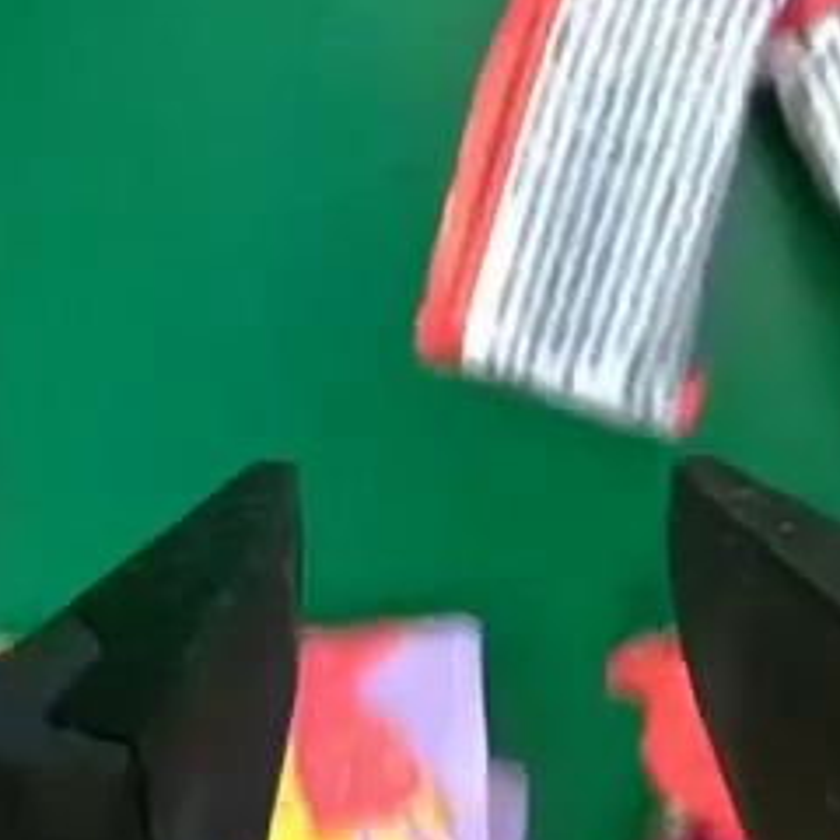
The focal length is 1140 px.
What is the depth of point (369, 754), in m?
0.151
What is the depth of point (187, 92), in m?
0.160
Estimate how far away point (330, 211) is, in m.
0.158
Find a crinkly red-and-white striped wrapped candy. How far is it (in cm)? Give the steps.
Location: (607, 110)
Edge pixels: (479, 71), (736, 142)
Size in the image = sqrt((736 - 479)^2 + (142 - 71)^2) = 267 px
Actual size: about 3.2 cm
Depth = focal length * actual size / size in the image = 1140 * 3.2 / 267 = 13.7 cm
